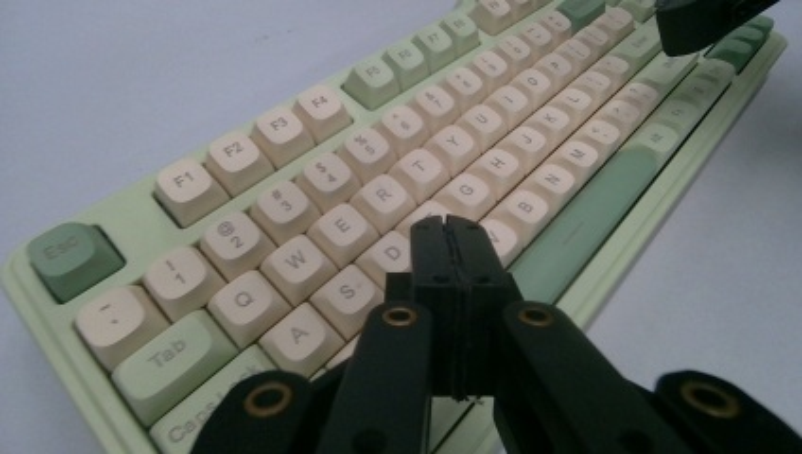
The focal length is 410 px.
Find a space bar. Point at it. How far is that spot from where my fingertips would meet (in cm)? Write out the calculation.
Where the fingertips would meet: pixel (436, 254), depth ≈ 11.4 cm
Space bar: pixel (549, 263), depth ≈ 13.6 cm
Ahead = object depth − fingertip depth = 13.6 − 11.4 = 2.2 cm
Right of the fingertips ≈ 3.9 cm
Down from the fingertips ≈ 0.5 cm
Straight-line distance = √(ahead² + right² + down²) = √(2.2² + 3.9² + 0.5²) = 4.5 cm
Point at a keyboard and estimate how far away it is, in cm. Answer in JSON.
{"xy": [523, 122], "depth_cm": 17.9}
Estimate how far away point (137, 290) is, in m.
0.119
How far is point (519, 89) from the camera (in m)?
0.182
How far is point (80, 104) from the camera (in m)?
0.205
